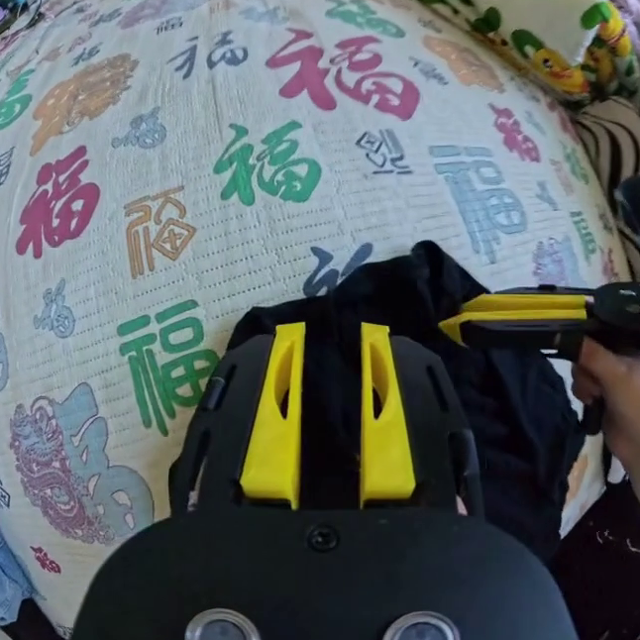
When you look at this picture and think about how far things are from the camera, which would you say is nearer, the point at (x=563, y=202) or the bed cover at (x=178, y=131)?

The bed cover at (x=178, y=131)

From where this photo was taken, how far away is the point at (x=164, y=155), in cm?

Around 24.7 centimetres

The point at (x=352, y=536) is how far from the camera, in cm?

Around 4.7 centimetres

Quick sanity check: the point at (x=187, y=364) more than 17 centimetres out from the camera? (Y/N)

Y

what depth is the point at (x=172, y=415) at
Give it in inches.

Around 8.9 inches

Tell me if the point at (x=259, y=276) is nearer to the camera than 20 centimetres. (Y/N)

N

